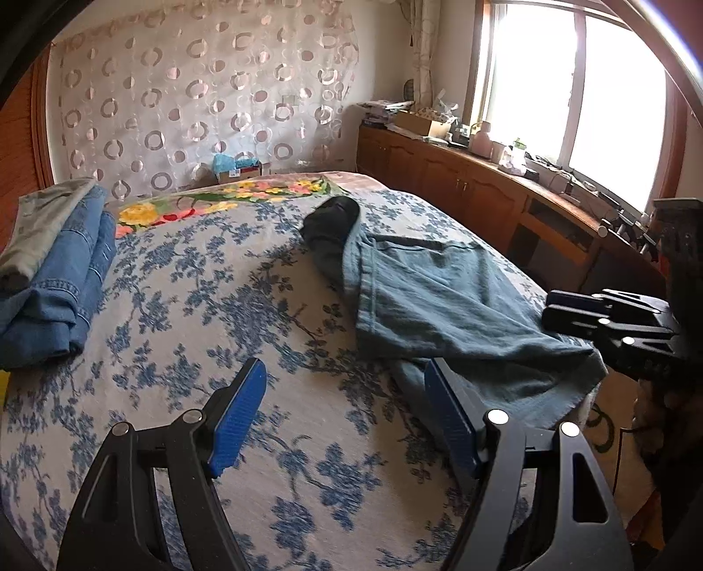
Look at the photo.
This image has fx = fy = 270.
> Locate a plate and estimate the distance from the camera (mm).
I don't see any plate in this image.
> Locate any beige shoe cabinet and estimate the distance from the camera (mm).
I can't see the beige shoe cabinet here.
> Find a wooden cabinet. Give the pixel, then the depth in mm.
483,198, 1229 mm
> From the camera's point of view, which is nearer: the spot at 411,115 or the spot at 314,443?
The spot at 314,443.
